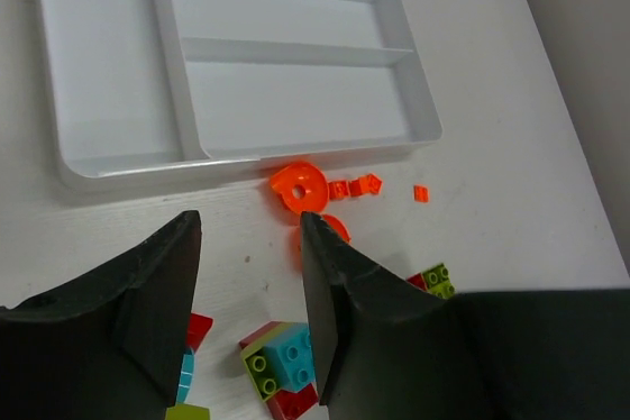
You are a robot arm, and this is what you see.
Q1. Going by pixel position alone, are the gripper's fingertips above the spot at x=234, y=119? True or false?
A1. False.

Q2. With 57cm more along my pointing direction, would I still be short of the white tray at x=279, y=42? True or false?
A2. false

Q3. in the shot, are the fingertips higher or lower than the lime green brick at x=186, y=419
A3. In the shot, the fingertips appear higher than the lime green brick at x=186, y=419.

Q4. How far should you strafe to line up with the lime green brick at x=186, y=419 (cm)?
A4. To line the gripper up with the lime green brick at x=186, y=419, it needs to move 4.1cm left.

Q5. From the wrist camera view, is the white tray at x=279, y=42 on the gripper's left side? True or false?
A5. false

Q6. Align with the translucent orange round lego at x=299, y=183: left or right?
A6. With the gripper as reference, the translucent orange round lego at x=299, y=183 sits to the right.

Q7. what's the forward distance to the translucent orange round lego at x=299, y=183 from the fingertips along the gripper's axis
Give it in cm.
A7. The along-axis distance from the fingertips to the translucent orange round lego at x=299, y=183 works out to 14.5cm.

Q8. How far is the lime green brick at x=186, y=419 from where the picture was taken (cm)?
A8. From the lens, the lime green brick at x=186, y=419 is about 23.8cm away.

